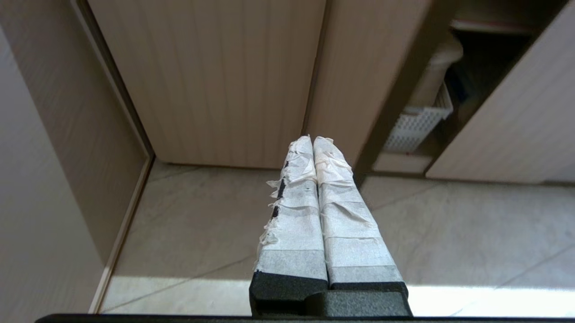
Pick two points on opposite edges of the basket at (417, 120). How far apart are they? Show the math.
Actual size ≈ 24.3 cm
Opposite edges: (388, 150), (447, 91)
Apparent size = √((447 − 388)² + (150 − 91)²) = 83 px
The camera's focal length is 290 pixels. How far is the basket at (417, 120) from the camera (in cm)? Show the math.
Distance from the camera = focal length × actual size ÷ apparent size = 290 × 24.3 ÷ 83 = 84.9 cm
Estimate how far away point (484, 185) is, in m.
1.014
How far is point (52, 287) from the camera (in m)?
0.537
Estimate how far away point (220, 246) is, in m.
0.805
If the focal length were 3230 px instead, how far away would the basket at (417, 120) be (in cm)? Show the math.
Distance from the camera = focal length × actual size ÷ apparent size = 3230 × 24.3 ÷ 83 = 945.7 cm
